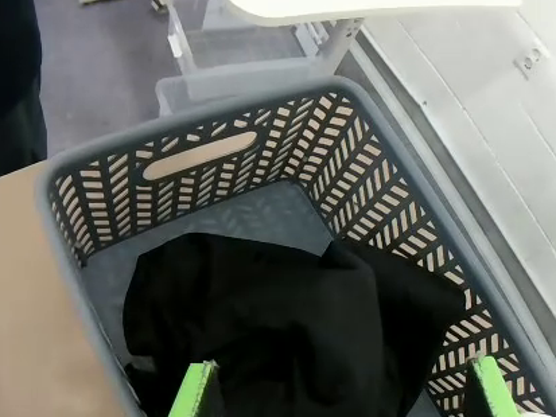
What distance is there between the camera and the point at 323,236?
415mm

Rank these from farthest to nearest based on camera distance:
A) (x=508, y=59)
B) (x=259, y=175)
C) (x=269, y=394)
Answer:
1. (x=508, y=59)
2. (x=259, y=175)
3. (x=269, y=394)

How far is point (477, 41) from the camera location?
1407mm

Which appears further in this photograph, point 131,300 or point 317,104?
point 317,104

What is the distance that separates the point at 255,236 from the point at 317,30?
151.1 cm

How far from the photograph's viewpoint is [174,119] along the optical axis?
0.280 metres

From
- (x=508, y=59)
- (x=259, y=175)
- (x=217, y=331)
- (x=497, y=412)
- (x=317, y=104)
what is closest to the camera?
(x=497, y=412)

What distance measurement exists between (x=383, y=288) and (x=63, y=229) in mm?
201

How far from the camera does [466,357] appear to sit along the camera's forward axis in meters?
0.319

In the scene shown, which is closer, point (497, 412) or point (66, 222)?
point (497, 412)

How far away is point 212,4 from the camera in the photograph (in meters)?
1.602

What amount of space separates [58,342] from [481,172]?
5.063 feet

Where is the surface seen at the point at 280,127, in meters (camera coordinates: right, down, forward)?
(0.001, -0.058, 0.345)

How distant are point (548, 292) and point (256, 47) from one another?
53.51 inches

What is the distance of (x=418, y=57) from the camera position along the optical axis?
165.9cm

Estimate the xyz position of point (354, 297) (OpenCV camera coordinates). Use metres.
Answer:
(0.037, 0.044, 0.233)

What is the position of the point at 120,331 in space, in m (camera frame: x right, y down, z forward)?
(-0.115, 0.087, 0.332)

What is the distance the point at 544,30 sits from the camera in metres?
1.181

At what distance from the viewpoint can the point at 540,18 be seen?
1.179 metres

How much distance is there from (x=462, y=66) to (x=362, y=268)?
1.451 m

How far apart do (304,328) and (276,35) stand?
174.3 centimetres

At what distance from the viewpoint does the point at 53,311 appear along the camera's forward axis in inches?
12.86

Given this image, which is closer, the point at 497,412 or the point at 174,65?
the point at 497,412
